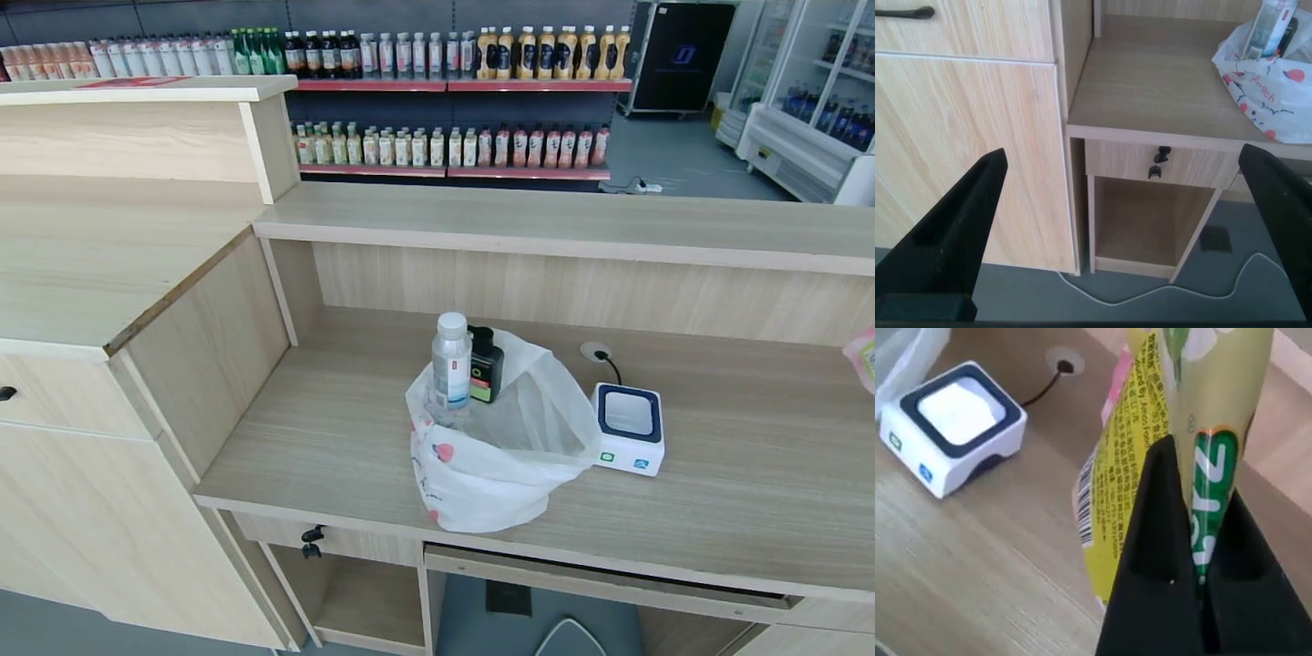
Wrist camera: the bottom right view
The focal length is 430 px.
Q1. Find out if the spot at 1071,634 is farther than 0.2m from the camera
[a] Yes
[b] No
A1. a

Q2. How far back from the lens is the spot at 893,607?
[a] 0.259m
[b] 0.402m
A2. b

Q3. Along the viewing direction, how far away is the spot at 1162,421?
[a] 0.239m
[b] 0.128m
A3. b

Q4. Which one is closer up, the spot at 929,613 or the spot at 1302,508?
[a] the spot at 1302,508
[b] the spot at 929,613
A4. b

Q5. Now find how far the spot at 1302,508 is from the spot at 1071,634.
[a] 0.407m
[b] 0.233m
A5. a

Q6. How far away does the spot at 1010,553 sit from the point where this was shot?
[a] 0.457m
[b] 0.220m
[c] 0.106m
[d] 0.949m
A6. a

Q7. camera to the spot at 939,435 distance pls
[a] 0.443m
[b] 0.266m
A7. a

